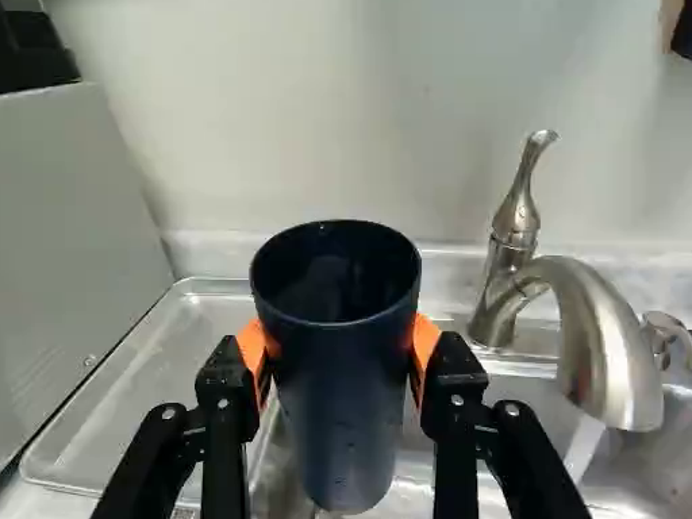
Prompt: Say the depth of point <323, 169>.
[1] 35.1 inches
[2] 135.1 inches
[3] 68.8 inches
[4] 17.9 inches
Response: 4

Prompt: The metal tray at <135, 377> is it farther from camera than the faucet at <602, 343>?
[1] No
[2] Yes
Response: 2

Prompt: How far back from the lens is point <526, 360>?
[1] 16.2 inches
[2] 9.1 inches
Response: 1

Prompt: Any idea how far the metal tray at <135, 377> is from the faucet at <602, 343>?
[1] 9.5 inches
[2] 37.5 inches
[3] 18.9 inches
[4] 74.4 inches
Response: 3

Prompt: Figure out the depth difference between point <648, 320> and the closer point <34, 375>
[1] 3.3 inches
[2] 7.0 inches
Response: 1

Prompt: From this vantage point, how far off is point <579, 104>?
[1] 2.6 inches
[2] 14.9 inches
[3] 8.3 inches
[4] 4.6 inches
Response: 2

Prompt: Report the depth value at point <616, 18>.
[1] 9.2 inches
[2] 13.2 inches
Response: 2

